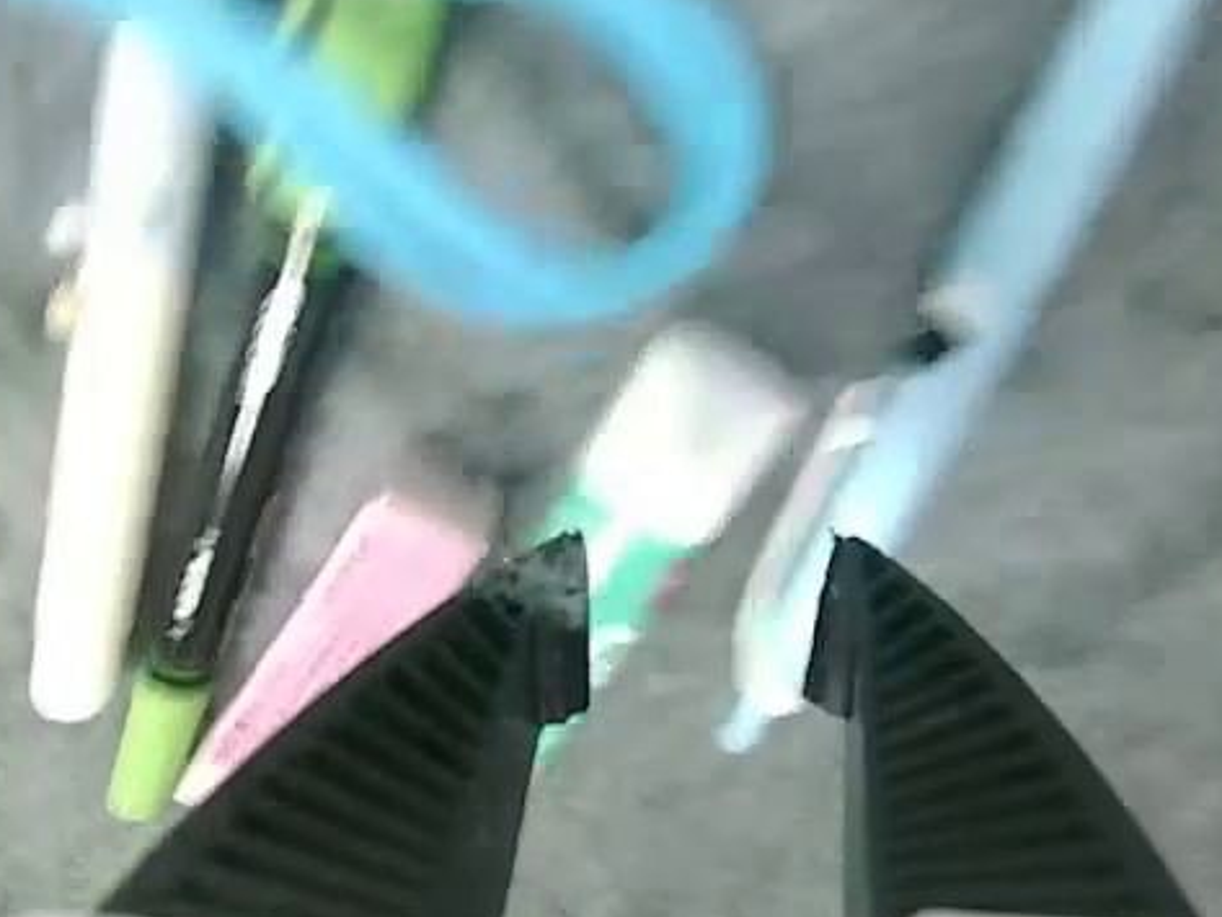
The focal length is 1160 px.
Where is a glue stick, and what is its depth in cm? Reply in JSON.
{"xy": [654, 458], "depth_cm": 14.6}
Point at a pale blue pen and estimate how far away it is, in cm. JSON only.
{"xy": [1083, 138], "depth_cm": 14.5}
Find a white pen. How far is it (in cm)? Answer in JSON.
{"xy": [112, 419], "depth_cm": 14.8}
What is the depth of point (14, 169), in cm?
14.7
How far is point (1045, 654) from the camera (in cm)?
17.0
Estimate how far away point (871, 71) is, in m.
0.144
